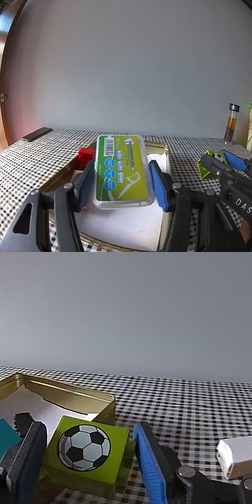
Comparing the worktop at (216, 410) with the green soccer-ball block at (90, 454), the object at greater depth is the worktop.
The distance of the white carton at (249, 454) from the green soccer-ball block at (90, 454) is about 20 cm.
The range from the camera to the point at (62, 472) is 10 cm.
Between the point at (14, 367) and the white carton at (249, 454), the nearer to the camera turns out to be the white carton at (249, 454).
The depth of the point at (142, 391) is 43 cm.
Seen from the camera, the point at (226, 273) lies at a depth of 39 cm.
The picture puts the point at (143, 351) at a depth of 49 cm.
